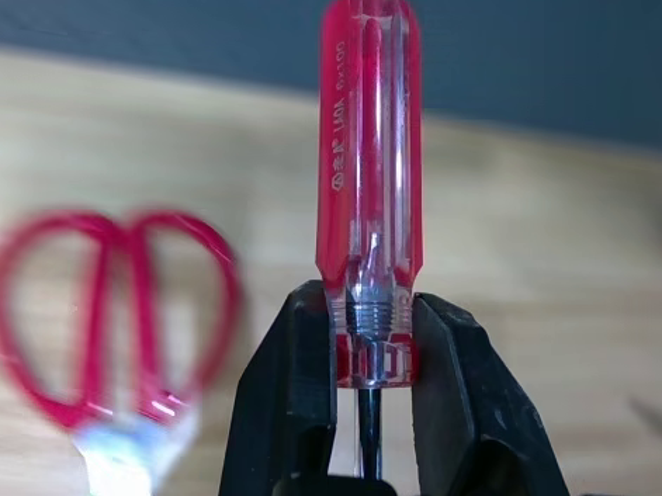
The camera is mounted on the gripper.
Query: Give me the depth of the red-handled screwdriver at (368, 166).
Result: I'd estimate 12.1 centimeters.
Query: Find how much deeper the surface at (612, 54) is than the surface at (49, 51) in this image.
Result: That's about 5.3 centimeters.
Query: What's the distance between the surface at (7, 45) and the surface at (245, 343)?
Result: Approximately 16.7 centimeters.
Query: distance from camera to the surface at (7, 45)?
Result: Estimated at 24.6 centimeters.
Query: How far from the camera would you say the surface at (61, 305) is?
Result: Roughly 20.4 centimeters.
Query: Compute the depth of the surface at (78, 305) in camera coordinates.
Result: Depth: 20.5 centimeters.
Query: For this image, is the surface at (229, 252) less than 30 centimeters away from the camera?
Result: Yep
